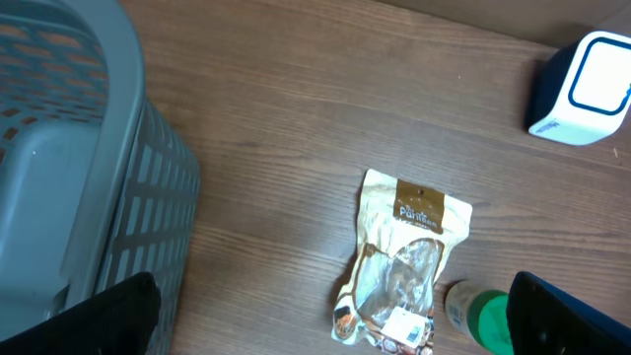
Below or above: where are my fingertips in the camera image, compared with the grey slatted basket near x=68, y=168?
The fingertips appear below the grey slatted basket near x=68, y=168 in the camera image.

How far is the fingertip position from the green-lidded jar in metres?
Roughly 0.327 m.

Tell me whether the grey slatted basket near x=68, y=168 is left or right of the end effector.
From what I can see, left.

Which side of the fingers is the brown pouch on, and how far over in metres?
Should be 0.112 m right.

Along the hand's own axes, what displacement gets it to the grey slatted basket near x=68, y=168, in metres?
You'd move 0.320 m left, 0.095 m down and 0.300 m forward.

